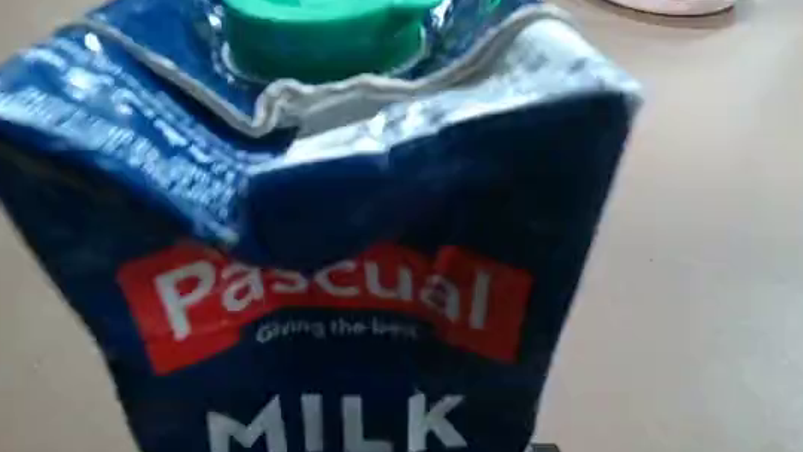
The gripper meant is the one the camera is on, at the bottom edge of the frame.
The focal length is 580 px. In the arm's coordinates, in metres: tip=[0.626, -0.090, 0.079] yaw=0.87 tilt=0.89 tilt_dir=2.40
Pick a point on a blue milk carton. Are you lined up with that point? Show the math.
Blue milk carton: pixel (351, 292)
Spot straight below the gripper: (364, 449)
Error right in the image ≈ -0.002 m
Error up in the image ≈ -0.018 m, ignoring height (the point only appears above the landing spot because of the viewpoint)
Image right, in the arm's axes = (cos(yaw), sin(yaw)) = (cos(0.87), sin(0.87)) = (0.645, 0.764)
Image up, in the arm's axes = (-sin(yaw), cos(yaw)) = (-0.764, 0.645)
Move = error right × image right + error up × image up = -0.002 × (0.645, 0.764) + (-0.018) × (-0.764, 0.645) = (0.012, -0.013) m
Goal = tip + move = (0.626, -0.090) + (0.012, -0.013) = (0.638, -0.103) m
Distance to move = √(0.012² + (-0.013)²) = 0.018 m
Lined up (within 0.02 m)? 0.018 < 0.02, so yes
